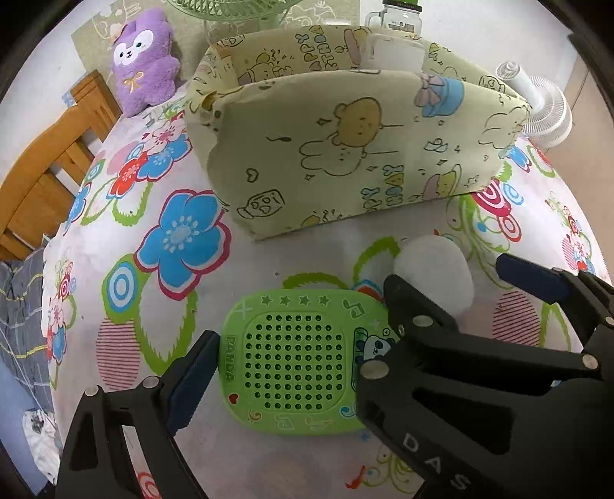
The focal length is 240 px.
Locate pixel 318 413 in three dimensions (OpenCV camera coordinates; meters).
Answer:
(0.004, 0.066, 0.093)

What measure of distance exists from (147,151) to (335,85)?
0.270 metres

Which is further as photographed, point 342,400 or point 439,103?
point 342,400

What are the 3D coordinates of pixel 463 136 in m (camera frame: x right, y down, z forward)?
(0.081, -0.070, 0.091)

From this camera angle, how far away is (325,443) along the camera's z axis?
0.331ft

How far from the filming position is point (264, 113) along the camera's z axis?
64 millimetres

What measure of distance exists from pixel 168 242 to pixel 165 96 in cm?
34.2

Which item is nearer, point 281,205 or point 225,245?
point 281,205

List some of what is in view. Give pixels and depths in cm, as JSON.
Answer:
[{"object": "flowered table", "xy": [161, 184], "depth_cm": 18.2}, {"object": "green panda speaker", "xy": [295, 357], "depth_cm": 10.4}]

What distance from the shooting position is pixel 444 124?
82mm

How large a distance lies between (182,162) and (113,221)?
0.093m

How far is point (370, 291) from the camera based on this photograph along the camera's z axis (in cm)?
13.2

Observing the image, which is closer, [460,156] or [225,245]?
[460,156]

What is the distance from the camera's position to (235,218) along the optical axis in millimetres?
116

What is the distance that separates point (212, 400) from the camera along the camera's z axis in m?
0.112

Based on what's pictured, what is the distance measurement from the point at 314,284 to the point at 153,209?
0.156m

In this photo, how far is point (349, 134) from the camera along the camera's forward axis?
8.1 centimetres

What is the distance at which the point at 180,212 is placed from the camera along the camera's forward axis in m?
0.165
